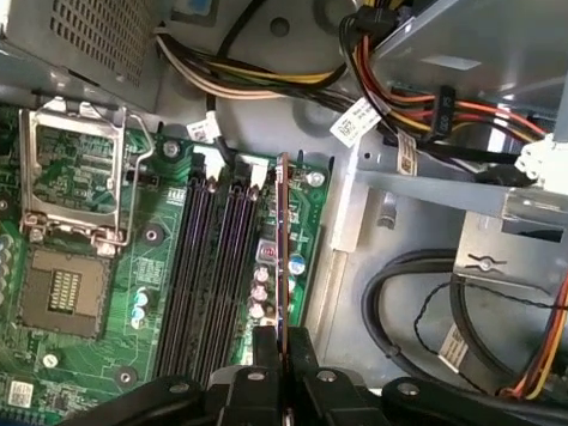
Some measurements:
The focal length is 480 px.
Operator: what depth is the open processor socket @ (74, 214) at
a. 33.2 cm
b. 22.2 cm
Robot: b. 22.2 cm
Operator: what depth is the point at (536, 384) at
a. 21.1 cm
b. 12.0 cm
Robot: a. 21.1 cm
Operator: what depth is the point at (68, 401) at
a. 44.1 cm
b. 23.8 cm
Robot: b. 23.8 cm
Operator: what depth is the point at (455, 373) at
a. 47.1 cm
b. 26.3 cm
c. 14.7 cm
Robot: b. 26.3 cm
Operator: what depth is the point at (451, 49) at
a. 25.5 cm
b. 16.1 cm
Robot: b. 16.1 cm
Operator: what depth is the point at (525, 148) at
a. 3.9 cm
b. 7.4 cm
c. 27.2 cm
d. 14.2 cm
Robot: d. 14.2 cm
